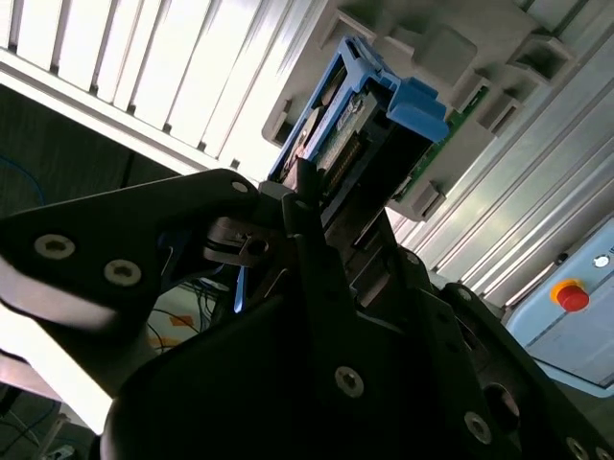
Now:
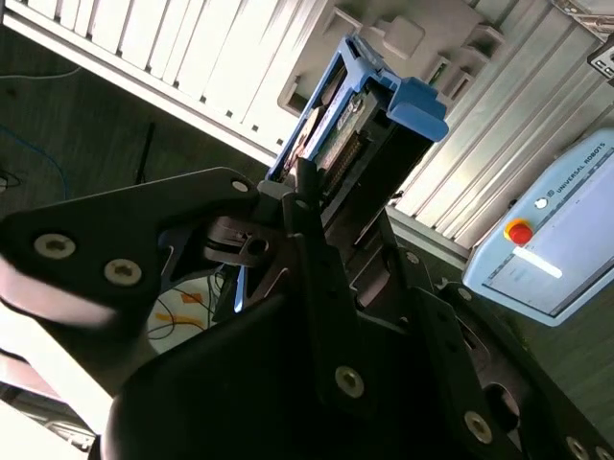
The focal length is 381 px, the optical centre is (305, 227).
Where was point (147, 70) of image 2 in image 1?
[92, 91]
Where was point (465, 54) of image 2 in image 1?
[511, 72]
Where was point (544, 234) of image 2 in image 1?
[600, 295]
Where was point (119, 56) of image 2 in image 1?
[55, 73]
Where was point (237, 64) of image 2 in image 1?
[209, 85]
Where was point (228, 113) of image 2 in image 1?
[201, 145]
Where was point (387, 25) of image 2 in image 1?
[412, 36]
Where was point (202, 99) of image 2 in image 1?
[166, 127]
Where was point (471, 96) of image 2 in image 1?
[515, 126]
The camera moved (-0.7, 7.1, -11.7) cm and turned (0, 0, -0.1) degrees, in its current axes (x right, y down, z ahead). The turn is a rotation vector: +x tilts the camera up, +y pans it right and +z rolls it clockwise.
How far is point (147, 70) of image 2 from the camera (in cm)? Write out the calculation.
In image 1: (92, 91)
Lens distortion: small
With the camera's turn undone = (92, 91) rotated by (0, 0, 0.1) degrees = (92, 91)
Shift in x = 92 - 147 = -55 px
Pixels from centre = 92 - 305 = -213 px
Depth = (focal length · move right - pixels from centre · move ahead) / shift = (381 · (-0.7) - (-213) · (-11.7)) / (-55) = (-266.7 - 2492.1) / (-55) = -2758.8 / (-55) = 50.2 cm
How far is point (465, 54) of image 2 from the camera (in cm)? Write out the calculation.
In image 1: (511, 72)
Lens distortion: small
With the camera's turn undone = (511, 72) rotated by (0, 0, 0.1) degrees = (511, 72)
Shift in x = 511 - 465 = 46 px
Pixels from centre = 511 - 305 = 206 px
Depth = (focal length · move right - pixels from centre · move ahead) / shift = (381 · (-0.7) - 206 · (-11.7)) / 46 = (-266.7 - (-2410.2)) / 46 = 2143.5 / 46 = 46.6 cm
